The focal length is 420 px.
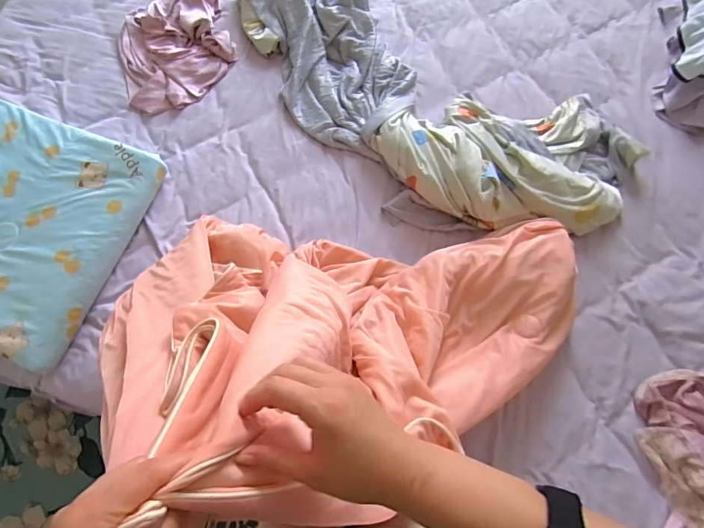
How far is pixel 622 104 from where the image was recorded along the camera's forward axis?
1024mm

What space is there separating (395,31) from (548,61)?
0.38 meters

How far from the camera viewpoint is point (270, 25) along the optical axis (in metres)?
0.97

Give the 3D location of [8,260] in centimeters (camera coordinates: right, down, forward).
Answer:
(-64.9, -0.6, 71.4)

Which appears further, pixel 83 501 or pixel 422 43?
pixel 422 43

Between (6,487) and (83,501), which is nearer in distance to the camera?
(83,501)

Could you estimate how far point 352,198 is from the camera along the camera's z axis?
90.1cm

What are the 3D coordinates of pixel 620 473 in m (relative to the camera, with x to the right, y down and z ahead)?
(0.444, 0.349, 0.790)

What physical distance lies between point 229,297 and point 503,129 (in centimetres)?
68.8

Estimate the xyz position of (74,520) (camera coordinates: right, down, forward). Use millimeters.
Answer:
(-159, 146, 228)

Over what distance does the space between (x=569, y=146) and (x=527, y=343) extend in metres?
0.46

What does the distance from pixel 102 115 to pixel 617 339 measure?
3.912ft

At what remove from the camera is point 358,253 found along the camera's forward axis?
84.2 cm

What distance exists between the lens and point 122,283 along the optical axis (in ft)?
2.61

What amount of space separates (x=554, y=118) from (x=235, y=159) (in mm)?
712

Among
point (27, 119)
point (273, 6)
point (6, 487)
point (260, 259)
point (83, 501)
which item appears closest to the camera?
point (83, 501)

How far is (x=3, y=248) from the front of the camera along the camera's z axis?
28.26 inches

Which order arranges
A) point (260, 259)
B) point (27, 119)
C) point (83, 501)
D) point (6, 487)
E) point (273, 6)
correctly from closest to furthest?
point (83, 501) < point (260, 259) < point (27, 119) < point (273, 6) < point (6, 487)

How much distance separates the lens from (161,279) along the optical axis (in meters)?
0.70

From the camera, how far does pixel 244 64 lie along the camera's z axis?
0.99 m

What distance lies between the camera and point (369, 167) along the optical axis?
0.92m

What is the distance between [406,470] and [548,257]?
0.61 m

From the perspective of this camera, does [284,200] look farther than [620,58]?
No
